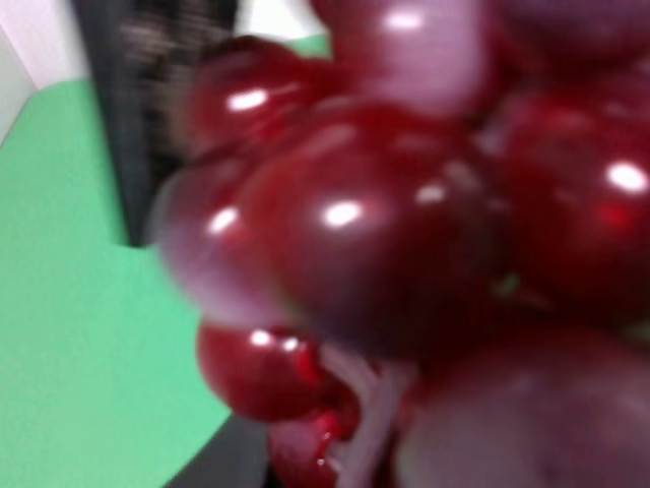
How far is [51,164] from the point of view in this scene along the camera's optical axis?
1.434ft

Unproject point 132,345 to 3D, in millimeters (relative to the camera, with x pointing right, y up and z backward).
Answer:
(-95, -51, -308)

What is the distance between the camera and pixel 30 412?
0.294 m

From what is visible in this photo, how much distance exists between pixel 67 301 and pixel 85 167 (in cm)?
12.2

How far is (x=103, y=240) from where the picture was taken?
1.209 ft

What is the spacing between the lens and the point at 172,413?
27.7cm

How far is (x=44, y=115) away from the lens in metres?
0.484

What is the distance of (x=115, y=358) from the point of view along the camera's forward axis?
0.305 metres

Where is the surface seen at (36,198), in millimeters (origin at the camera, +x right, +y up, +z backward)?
(-190, 28, -412)

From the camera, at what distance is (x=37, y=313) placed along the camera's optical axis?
0.338 meters

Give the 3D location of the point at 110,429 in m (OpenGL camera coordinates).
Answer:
(-0.095, -0.084, -0.278)

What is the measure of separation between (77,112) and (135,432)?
0.954 feet

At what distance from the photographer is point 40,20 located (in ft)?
1.684

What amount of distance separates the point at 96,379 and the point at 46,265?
10.0 cm

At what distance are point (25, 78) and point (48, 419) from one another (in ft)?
1.197

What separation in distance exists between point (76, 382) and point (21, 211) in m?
0.159

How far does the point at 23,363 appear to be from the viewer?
316mm
